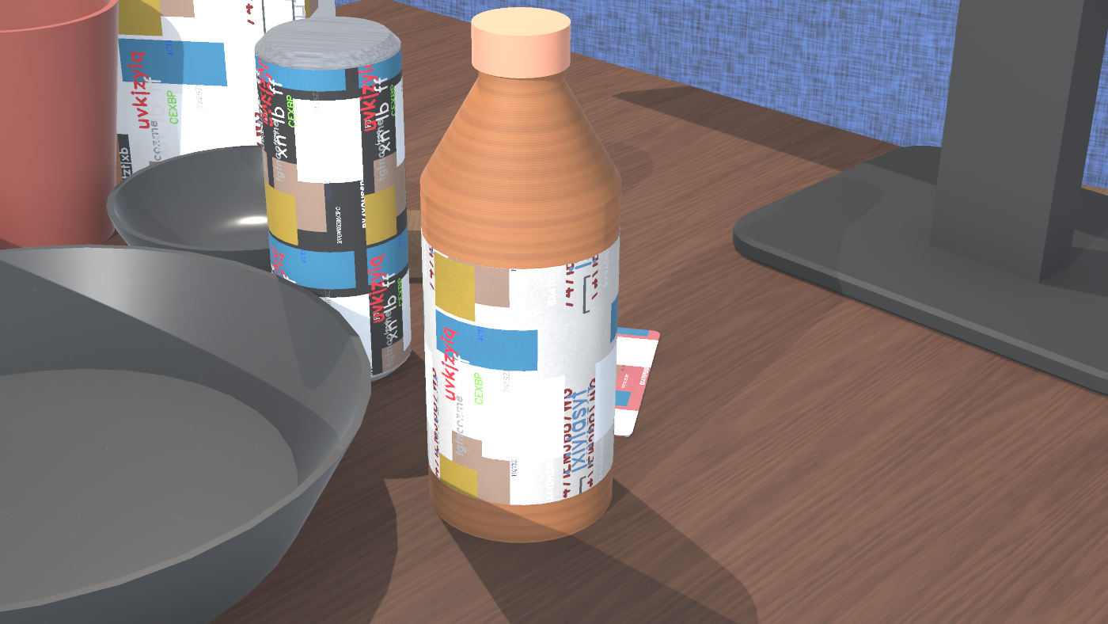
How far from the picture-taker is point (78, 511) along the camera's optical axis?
0.538 metres

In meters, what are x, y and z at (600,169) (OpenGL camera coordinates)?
(0.014, 0.044, -0.493)

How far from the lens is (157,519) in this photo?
21.04 inches

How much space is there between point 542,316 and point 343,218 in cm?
12.5

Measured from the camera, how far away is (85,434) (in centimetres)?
58.2

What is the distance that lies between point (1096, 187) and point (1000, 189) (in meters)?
2.245

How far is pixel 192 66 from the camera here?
76.1 cm

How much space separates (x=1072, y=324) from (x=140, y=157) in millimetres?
441

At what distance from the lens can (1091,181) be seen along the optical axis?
2799mm

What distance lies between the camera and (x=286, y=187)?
588 millimetres

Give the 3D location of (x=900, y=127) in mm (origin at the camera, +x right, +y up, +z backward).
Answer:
(632, 336, -2932)

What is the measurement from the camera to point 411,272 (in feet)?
2.334

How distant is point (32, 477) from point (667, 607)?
22.6 cm

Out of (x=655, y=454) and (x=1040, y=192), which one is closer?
(x=655, y=454)

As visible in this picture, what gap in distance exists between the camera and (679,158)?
0.846 meters

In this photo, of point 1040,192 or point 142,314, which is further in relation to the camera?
point 1040,192

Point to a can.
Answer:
(339, 173)

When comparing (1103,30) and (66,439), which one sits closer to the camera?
(66,439)
